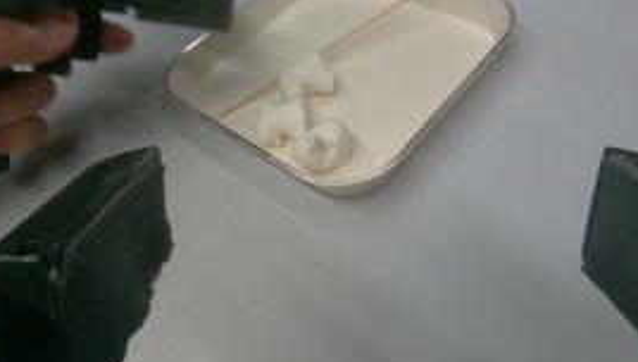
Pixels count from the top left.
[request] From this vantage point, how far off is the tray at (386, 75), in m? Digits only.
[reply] 0.271
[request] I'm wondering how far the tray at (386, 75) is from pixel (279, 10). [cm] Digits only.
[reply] 9.7
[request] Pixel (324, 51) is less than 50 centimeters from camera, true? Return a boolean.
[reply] true
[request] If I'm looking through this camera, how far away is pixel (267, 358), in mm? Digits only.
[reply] 195
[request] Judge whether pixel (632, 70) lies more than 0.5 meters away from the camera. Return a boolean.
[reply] false
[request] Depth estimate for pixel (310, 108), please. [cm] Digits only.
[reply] 26.8
